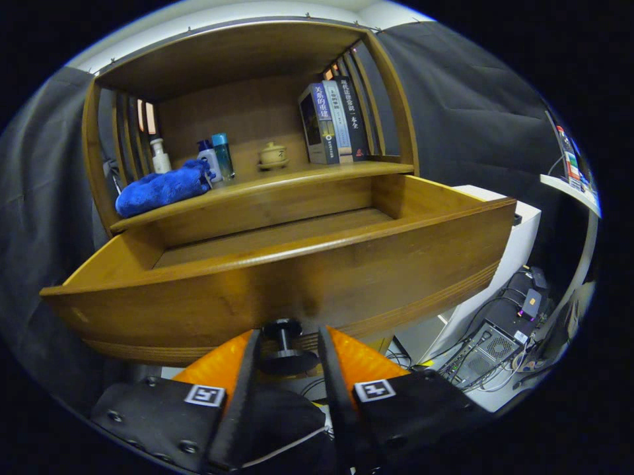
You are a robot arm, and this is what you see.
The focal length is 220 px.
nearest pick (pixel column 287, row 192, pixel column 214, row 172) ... pixel column 287, row 192
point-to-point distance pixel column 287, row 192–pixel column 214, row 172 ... 24.5cm
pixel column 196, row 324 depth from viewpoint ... 13.2cm
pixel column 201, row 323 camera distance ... 13.2cm
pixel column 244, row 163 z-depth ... 63.0cm
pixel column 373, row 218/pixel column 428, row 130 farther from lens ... pixel column 428, row 130
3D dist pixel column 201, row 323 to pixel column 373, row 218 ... 38.7cm
